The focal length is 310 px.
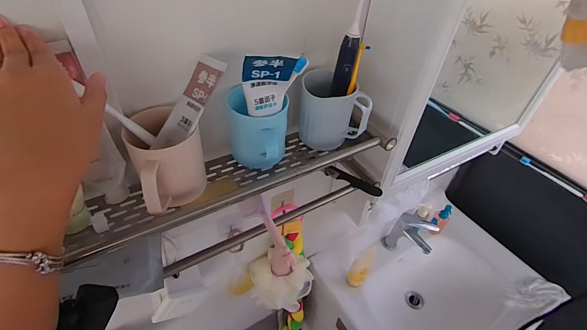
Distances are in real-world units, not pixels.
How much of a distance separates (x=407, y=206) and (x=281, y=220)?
442 mm

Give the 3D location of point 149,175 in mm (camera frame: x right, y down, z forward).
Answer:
(-157, 11, 336)

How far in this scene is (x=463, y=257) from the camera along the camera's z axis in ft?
3.323

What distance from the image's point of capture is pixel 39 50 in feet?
0.896

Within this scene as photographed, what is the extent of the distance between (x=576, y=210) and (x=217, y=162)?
982 millimetres

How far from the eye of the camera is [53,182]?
0.748 feet

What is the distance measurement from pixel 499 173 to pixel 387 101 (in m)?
0.742

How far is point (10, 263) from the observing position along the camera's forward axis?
0.211 meters

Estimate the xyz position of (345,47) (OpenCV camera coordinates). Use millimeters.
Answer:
(74, -166, 436)

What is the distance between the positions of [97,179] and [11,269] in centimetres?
18.5

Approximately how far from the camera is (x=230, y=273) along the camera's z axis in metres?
0.712

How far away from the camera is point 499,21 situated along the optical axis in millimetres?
921

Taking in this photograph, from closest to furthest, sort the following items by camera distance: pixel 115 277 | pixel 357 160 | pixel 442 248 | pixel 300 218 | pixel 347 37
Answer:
pixel 115 277 → pixel 347 37 → pixel 357 160 → pixel 300 218 → pixel 442 248

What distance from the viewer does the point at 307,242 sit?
0.910m

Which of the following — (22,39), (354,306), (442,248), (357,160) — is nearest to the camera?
(22,39)

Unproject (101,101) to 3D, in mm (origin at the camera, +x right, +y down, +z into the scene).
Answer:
(-176, -58, 283)

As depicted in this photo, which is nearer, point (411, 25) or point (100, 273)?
point (100, 273)

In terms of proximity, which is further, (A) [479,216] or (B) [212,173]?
(A) [479,216]

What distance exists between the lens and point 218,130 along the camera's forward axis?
0.485 metres

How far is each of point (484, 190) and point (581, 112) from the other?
1.147 ft

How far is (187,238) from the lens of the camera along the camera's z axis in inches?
22.86

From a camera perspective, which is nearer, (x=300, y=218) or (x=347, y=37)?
(x=347, y=37)

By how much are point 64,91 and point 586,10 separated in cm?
41.4
